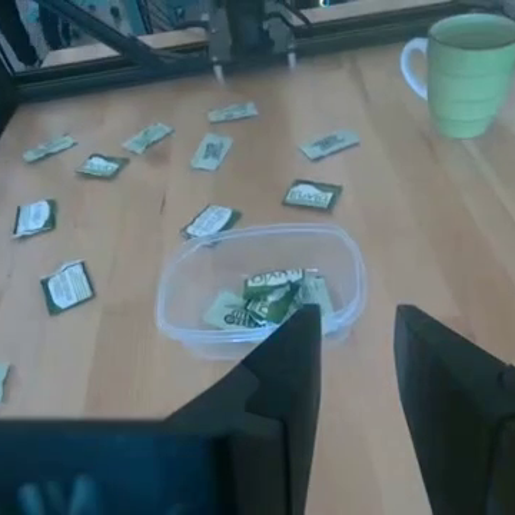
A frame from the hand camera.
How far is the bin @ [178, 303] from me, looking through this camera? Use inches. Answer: From the lens, the bin @ [178, 303] is about 13.8 in away.
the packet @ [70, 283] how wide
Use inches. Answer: The true width of the packet @ [70, 283] is 1.5 in.
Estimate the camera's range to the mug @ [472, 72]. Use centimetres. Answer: The camera sees the mug @ [472, 72] at a depth of 43.6 cm.
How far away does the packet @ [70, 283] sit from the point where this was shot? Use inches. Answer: The z-distance from the camera to the packet @ [70, 283] is 15.9 in.
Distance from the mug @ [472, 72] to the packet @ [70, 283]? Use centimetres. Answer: The packet @ [70, 283] and the mug @ [472, 72] are 41.4 cm apart.
